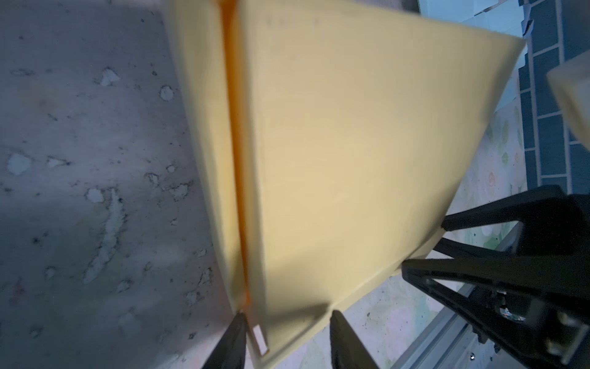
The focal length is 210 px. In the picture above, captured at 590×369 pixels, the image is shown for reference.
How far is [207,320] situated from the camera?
117 millimetres

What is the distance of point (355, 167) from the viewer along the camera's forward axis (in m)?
0.065

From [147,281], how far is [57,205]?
0.160 feet

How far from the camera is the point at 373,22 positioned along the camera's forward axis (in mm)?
52

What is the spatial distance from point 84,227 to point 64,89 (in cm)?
5.7

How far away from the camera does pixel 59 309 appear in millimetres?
88

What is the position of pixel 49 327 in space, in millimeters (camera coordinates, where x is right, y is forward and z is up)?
(-101, 87, -49)

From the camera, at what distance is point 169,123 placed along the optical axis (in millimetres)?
110

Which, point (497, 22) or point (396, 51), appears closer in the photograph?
point (396, 51)

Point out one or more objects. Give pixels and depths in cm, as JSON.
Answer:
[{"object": "box", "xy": [335, 160], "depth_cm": 5.9}]

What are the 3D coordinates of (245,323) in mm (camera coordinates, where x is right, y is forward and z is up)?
(-18, 88, -48)

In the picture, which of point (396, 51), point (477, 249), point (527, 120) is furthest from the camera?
point (527, 120)

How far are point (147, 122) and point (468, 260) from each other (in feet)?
0.598

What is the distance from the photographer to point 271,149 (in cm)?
4.8

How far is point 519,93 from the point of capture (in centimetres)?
43.0

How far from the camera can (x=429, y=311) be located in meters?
0.243

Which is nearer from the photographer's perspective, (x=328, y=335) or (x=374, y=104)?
(x=374, y=104)

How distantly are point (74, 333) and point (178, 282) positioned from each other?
43 mm
